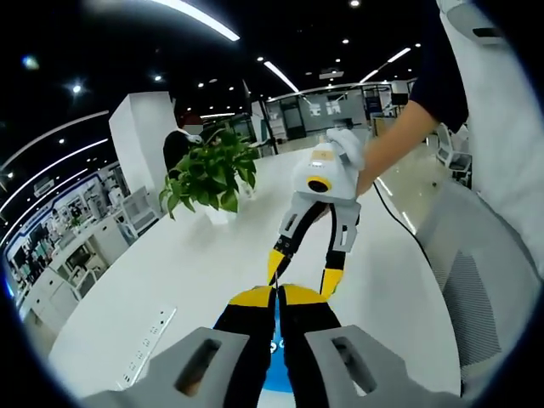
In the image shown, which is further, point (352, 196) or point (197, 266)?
point (197, 266)

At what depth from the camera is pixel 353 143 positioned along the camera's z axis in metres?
0.17

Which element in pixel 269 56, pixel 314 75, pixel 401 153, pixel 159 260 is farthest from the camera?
pixel 314 75

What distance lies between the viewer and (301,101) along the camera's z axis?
519.2 cm

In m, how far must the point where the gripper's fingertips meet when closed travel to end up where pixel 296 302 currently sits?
0.03

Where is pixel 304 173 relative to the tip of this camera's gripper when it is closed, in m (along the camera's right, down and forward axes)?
(0.027, -0.091, 0.071)

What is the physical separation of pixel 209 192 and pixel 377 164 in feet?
1.57

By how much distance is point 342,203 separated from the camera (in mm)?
210

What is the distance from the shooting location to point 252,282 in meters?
0.38

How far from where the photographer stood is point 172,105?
9.417ft

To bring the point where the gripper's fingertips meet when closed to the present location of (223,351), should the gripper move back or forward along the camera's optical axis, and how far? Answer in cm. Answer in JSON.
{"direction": "back", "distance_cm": 7.2}

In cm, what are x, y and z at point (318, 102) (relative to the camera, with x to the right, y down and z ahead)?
(140.0, -335.9, 511.0)

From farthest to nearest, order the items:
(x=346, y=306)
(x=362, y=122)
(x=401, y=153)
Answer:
(x=362, y=122), (x=346, y=306), (x=401, y=153)

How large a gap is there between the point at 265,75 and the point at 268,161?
3806 mm

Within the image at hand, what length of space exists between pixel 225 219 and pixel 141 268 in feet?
1.32

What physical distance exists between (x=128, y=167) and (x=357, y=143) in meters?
3.72

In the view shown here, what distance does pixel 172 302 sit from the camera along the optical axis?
35.3 centimetres

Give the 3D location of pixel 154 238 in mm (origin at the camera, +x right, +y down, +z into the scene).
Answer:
(-596, 166, 725)

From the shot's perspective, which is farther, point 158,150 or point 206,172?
point 158,150

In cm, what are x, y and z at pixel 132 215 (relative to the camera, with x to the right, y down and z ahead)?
(-193.0, 14.6, 184.7)

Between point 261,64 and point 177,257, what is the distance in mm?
4338

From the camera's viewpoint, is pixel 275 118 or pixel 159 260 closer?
pixel 159 260

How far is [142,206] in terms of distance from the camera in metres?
2.01

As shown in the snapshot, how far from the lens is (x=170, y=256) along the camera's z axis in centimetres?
55.3

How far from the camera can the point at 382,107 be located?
4681 millimetres

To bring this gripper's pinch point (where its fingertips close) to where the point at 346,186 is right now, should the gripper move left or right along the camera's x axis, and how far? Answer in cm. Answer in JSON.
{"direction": "right", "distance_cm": 7.3}

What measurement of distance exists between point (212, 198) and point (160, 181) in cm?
276.7
